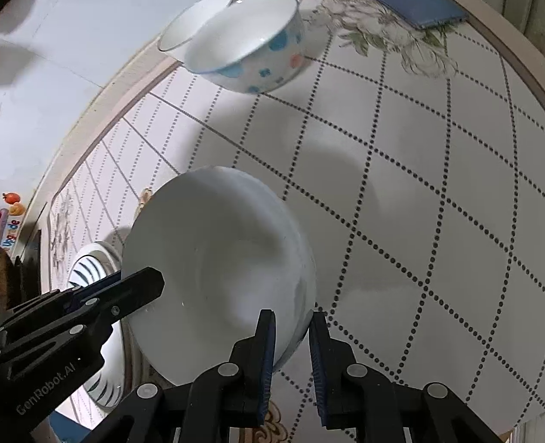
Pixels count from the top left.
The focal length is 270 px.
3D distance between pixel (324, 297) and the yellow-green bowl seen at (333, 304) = no yellow-green bowl in view
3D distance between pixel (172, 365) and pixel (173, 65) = 38 cm
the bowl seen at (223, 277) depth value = 17 cm
